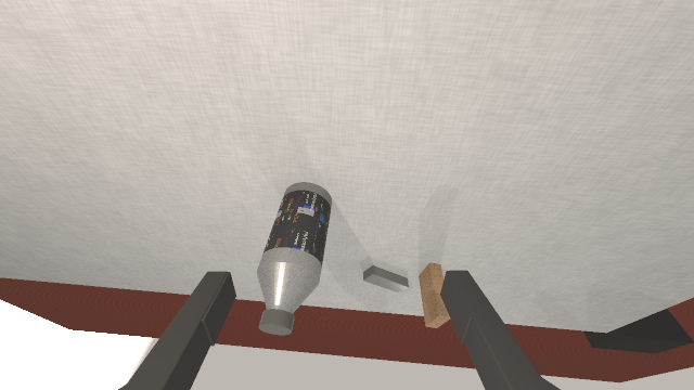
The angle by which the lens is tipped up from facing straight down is 45°.
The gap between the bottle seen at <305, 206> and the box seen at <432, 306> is 20.9 cm.
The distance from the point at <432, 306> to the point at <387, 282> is 8.7 cm.
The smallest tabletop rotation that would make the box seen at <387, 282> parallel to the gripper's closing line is 29°.
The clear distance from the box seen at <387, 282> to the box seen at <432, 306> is 2.2 cm.
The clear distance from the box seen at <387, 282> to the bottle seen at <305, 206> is 15.8 cm.
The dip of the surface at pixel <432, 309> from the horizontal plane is 89°.
